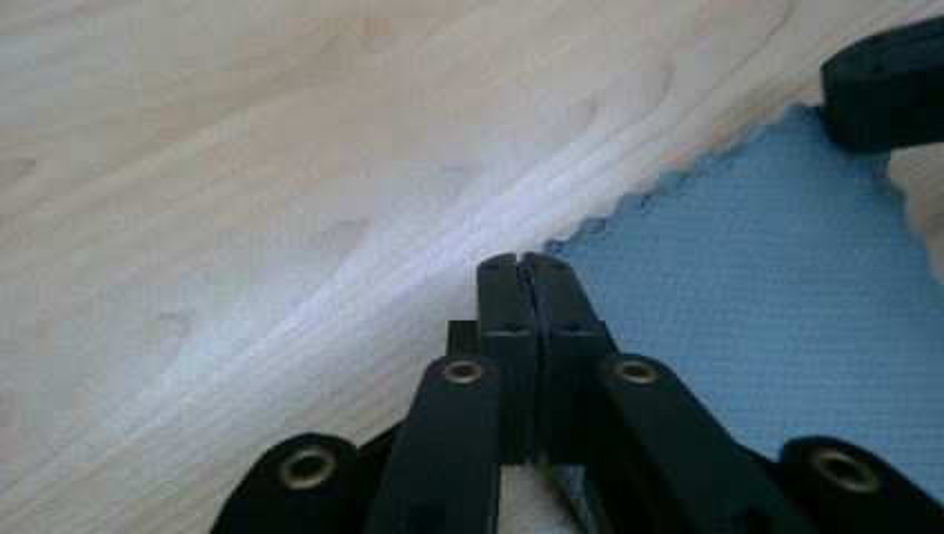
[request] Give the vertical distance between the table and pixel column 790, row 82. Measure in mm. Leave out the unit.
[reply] 0
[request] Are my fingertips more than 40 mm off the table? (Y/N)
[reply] N.
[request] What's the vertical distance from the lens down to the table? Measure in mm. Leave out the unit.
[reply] 124
